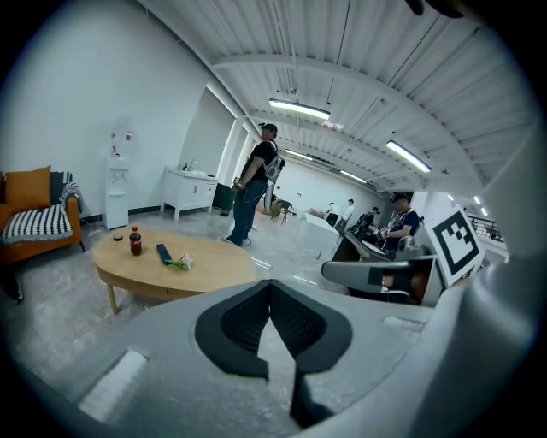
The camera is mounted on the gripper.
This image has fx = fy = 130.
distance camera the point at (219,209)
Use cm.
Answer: 331.4cm
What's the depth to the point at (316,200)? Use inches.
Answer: 204.8in
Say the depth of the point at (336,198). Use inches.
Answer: 198.1in
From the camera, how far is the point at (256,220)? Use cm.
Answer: 362.5cm
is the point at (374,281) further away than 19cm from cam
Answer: no
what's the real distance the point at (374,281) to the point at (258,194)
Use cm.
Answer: 167.4cm
